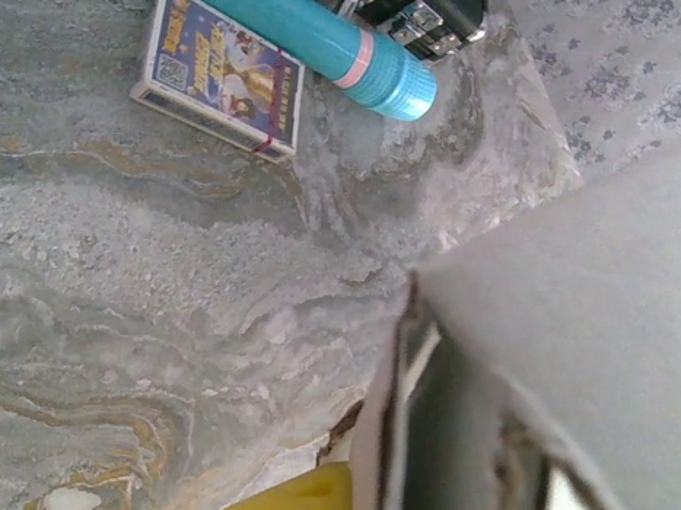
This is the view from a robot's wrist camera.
- camera depth of the small card box at pixel 222,73: 29.7 cm
- camera depth of point 232,162: 31.3 cm
- camera depth of the teal tube at pixel 267,12: 31.3 cm
